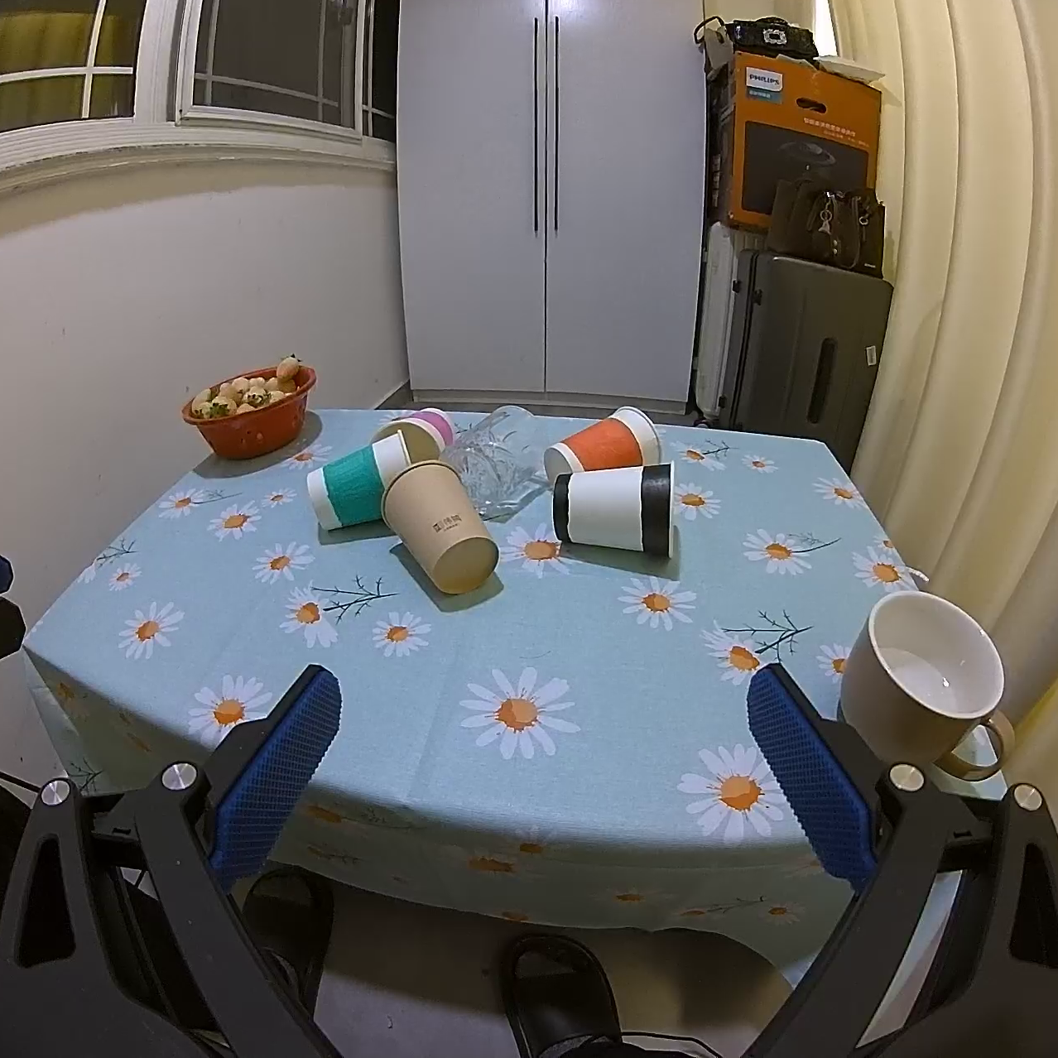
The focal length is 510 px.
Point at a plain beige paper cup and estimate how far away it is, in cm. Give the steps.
Pixel: (429, 510)
Edge pixels: (401, 473), (485, 580)
Size in pixels = √((485 − 401)² + (580 − 473)²) = 136 px
Physical size ≈ 10.2 cm
Distance = focal length × physical size ÷ size in pixels = 510 × 10.2 ÷ 136 = 38.2 cm
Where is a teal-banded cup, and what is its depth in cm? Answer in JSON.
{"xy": [346, 492], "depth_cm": 39.7}
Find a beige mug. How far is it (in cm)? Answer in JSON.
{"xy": [925, 678], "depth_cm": 24.8}
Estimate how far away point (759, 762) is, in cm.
24.3
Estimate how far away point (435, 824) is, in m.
0.227
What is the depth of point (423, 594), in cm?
36.1
